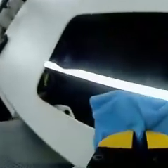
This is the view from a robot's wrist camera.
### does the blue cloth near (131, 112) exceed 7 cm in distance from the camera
Yes

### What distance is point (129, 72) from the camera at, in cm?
Its depth is about 15.1 cm.

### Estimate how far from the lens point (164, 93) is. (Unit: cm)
Approximately 12.0 cm.

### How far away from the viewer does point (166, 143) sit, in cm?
About 8.3 cm.

